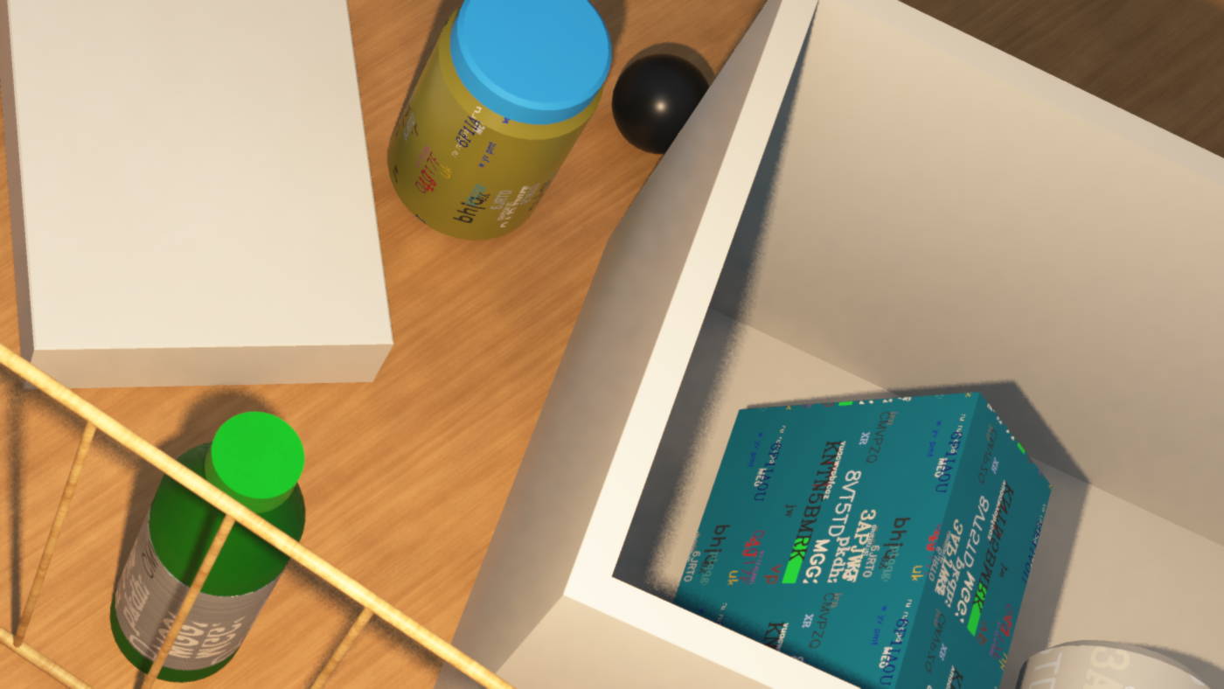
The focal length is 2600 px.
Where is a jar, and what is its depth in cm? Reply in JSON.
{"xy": [497, 113], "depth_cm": 98.3}
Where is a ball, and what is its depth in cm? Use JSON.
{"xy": [657, 100], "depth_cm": 108.2}
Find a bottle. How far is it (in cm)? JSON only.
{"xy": [184, 537], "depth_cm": 85.2}
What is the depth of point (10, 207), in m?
1.01
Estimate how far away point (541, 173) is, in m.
1.02
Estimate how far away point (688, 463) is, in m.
1.05
